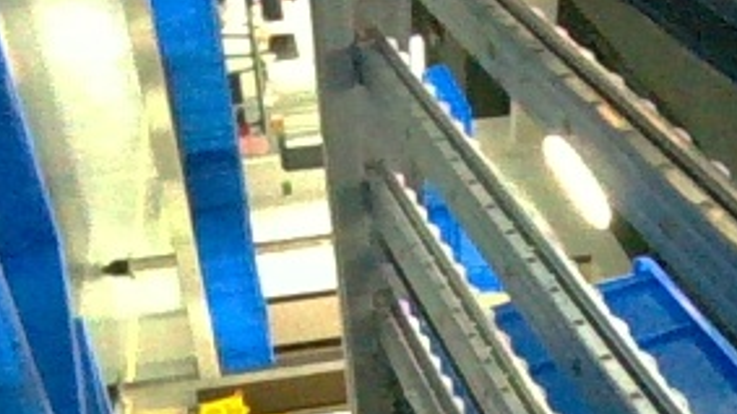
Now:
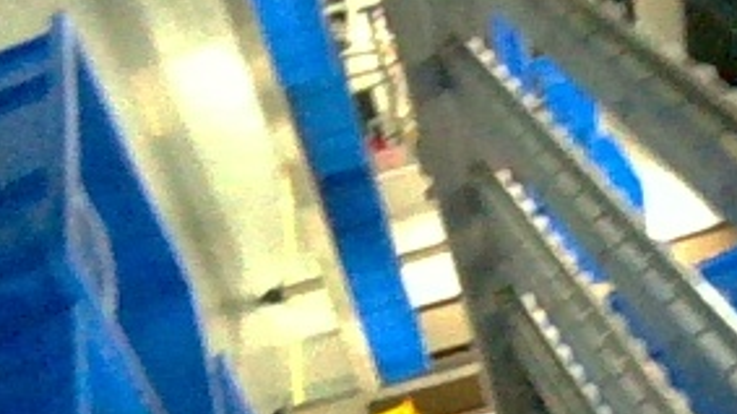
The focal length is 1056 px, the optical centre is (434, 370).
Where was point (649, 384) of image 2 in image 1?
[531, 402]
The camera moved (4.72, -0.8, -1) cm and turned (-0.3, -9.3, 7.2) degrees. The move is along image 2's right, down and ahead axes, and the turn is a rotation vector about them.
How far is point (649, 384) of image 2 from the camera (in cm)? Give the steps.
Same point in image 1: (531, 402)
Lens distortion: small
Corrected for the turn = (531, 402) rotated by (0.3, 9.3, -7.2) degrees = (711, 374)
Disparity in x = 711 - 649 = 62 px
Pixels from centre = 711 - 434 = 277 px
Depth = (focal length * move right - pixels from centre * move ahead) / disparity = (1056 * 4.72 - 277 * (-1)) / 62 = (4984.32 - (-277)) / 62 = 5261.32 / 62 = 84.9 cm
